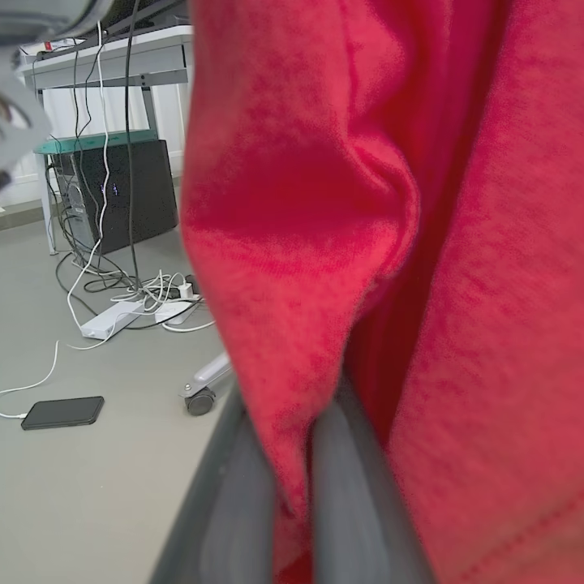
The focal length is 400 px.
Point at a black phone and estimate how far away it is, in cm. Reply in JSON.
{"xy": [61, 411], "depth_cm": 91.0}
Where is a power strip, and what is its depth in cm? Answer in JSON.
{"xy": [114, 319], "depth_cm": 124.1}
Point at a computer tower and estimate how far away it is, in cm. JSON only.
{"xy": [122, 195], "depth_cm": 184.1}
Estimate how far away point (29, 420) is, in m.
0.89
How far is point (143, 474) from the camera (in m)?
0.75
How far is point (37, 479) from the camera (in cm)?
74.6
